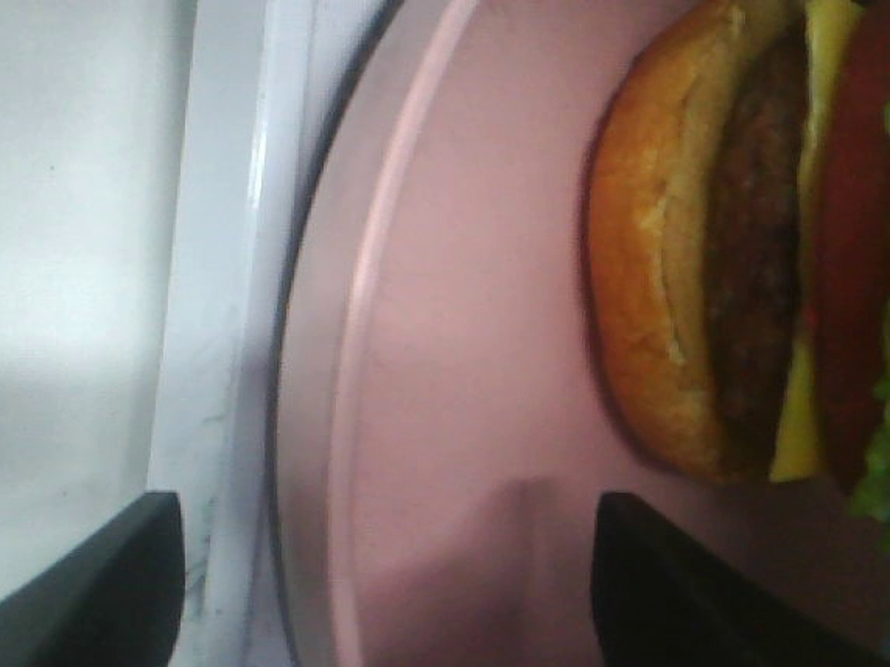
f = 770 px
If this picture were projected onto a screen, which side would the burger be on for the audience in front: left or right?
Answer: right
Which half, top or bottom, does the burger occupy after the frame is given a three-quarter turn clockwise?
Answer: top
